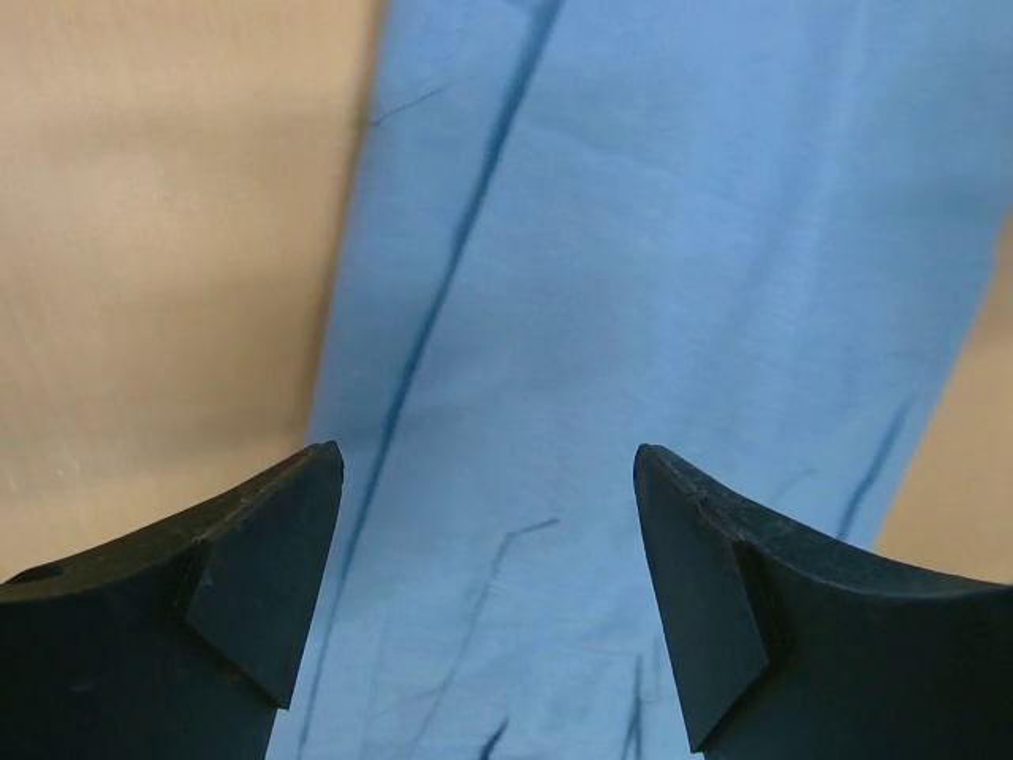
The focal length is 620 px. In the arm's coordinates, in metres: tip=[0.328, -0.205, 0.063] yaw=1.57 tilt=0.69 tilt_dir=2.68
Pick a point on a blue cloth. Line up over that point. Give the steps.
Blue cloth: pixel (698, 228)
Going straight down, the gripper lands at: (441, 404)
Offset right in the picture ≈ 0.085 m
Offset up in the picture ≈ 0.051 m
Picture right, in the arm's axes = (cos(yaw), sin(yaw)) = (cos(1.57), sin(1.57)) = (0.001, 1.000)
Picture up, in the arm's axes = (-sin(yaw), cos(yaw)) = (-1.000, 0.001)
Move = offset right · picture right + offset up · picture up = 0.085 · (0.001, 1.000) + 0.051 · (-1.000, 0.001) = (-0.051, 0.085) m
Goal = tip + move = (0.328, -0.205) + (-0.051, 0.085) = (0.277, -0.120) m
Distance to move = √((-0.051)² + 0.085²) = 0.099 m
Already lined up (within 0.02 m)? 0.099 ≥ 0.02, so no
